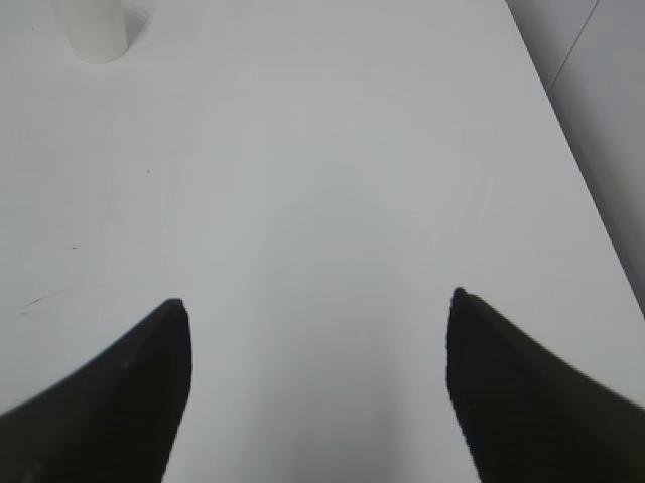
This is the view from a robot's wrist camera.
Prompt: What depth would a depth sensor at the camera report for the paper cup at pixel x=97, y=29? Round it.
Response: ~47 cm

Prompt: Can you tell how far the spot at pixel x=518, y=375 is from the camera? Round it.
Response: ~9 cm

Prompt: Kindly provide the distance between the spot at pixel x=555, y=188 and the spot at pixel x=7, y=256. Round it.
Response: ~45 cm

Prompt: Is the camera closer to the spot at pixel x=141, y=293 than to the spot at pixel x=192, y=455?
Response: nope

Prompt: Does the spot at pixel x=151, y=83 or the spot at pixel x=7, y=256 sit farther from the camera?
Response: the spot at pixel x=151, y=83

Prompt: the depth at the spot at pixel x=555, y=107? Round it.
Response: ~55 cm

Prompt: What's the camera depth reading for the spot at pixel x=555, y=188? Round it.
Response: ~45 cm

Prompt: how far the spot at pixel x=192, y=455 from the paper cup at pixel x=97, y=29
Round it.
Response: ~39 cm

